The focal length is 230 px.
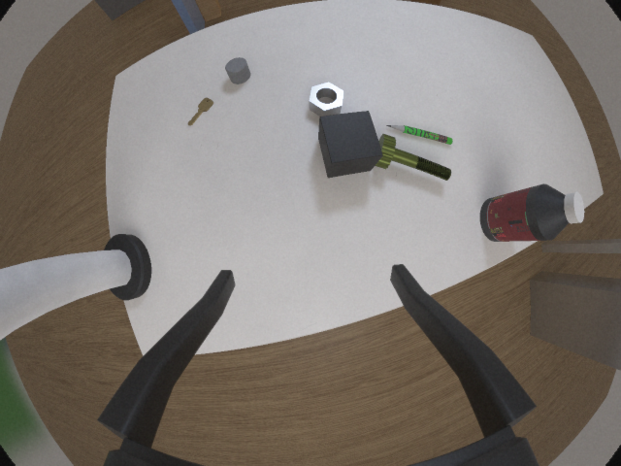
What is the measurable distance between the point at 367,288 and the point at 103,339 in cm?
154.9

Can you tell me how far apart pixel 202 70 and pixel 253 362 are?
103.1cm

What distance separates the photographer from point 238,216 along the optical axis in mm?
258

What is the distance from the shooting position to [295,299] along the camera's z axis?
25.4cm

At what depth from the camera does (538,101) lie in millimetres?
268

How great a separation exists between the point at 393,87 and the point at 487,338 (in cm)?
128.0

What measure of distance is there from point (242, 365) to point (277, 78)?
104.9 centimetres

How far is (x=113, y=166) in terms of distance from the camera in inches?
10.29

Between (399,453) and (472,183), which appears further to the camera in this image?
(399,453)

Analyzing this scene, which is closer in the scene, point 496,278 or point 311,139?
point 311,139

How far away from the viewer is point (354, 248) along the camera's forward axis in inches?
10.08

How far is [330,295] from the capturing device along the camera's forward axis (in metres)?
0.254

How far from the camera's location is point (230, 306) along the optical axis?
0.831ft

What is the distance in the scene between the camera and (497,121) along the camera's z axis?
0.264 metres

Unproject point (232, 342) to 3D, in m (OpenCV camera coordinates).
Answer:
(-0.095, 0.132, 0.251)

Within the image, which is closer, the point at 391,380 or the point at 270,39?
the point at 270,39

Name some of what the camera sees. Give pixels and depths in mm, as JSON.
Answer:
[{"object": "bolt", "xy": [408, 159], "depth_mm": 234}, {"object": "cylinder", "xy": [238, 70], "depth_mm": 237}, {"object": "nut", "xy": [329, 93], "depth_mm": 255}, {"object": "key", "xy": [202, 108], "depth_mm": 260}, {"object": "bottle", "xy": [530, 214], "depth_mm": 166}, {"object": "cube", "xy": [348, 143], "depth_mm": 209}]

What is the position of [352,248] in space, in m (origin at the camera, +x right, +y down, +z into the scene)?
(0.047, 0.017, 0.256)
